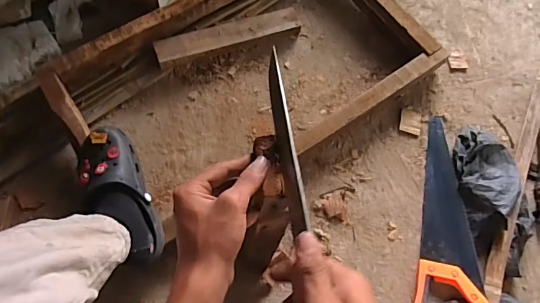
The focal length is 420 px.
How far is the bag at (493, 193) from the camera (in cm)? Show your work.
Edges: (473, 127), (518, 277)
Physical span: about 30.4 cm
Span in the image = sqrt((518 - 473)^2 + (277 - 127)^2) = 157 px
Depth = focal length * physical span / span in the image = 420 * 30.4 / 157 = 81.3 cm
